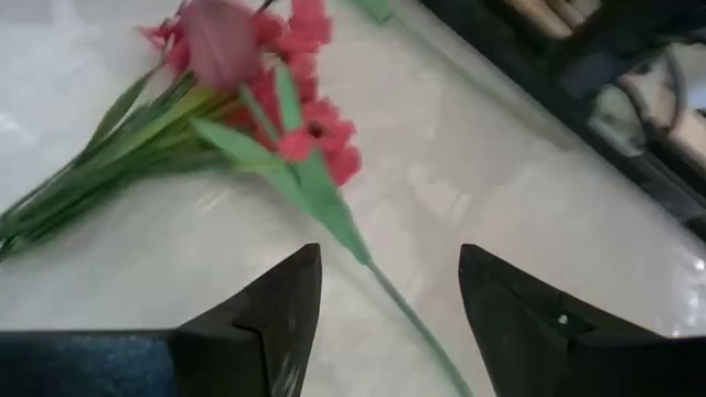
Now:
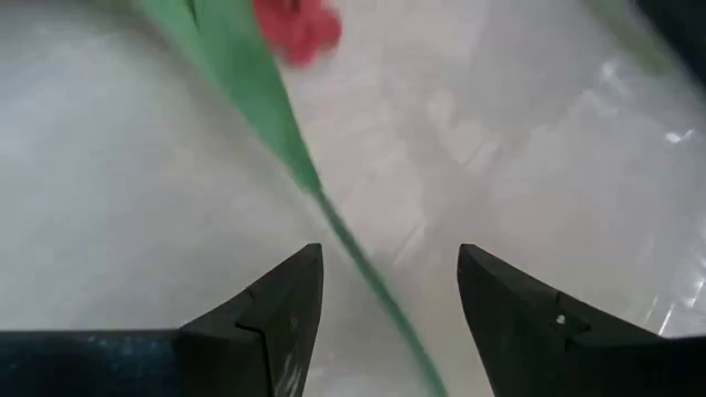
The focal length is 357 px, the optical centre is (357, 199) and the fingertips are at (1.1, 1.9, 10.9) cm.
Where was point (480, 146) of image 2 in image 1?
[455, 202]
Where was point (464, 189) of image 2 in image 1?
[448, 239]
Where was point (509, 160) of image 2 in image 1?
[477, 212]
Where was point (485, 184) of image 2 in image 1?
[464, 231]
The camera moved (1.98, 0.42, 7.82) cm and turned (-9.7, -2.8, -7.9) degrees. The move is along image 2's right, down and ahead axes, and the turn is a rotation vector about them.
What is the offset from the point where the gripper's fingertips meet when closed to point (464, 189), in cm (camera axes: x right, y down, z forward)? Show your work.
Same point in image 1: (448, 239)
Lens distortion: small
Corrected for the turn = (448, 239) rotated by (9.7, 2.8, 7.9) degrees = (464, 192)
Parallax in y = 192 - 189 = 3 px, too small to triangulate
Depth ~ 16.2 cm
Right of the camera = (x - centre x) * depth / focal length = (464 - 357) * 16.2 / 357 = 4.9 cm
Down from the camera = (y - centre y) * depth / focal length = (189 - 199) * 16.2 / 357 = -0.5 cm
Offset = (right, down, depth) - fingertips = (4.9, -0.5, 16.2) - (1.1, 1.9, 10.9) = (3.8, -2.4, 5.3) cm
Would closing now pinch that exact spot? no
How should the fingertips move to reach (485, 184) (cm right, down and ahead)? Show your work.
Same point in image 1: (464, 231)
Lens distortion: small, but there's too little parallax to triangulate reliably
Depth ~ 16.7 cm
Right of the camera = (x - centre x) * depth / focal length = (485 - 357) * 16.7 / 357 = 6.0 cm
Down from the camera = (y - centre y) * depth / focal length = (184 - 199) * 16.7 / 357 = -0.7 cm
Offset = (right, down, depth) - fingertips = (6.0, -0.7, 16.7) - (1.1, 1.9, 10.9) = (4.9, -2.6, 5.8) cm
Would closing now pinch that exact spot? no
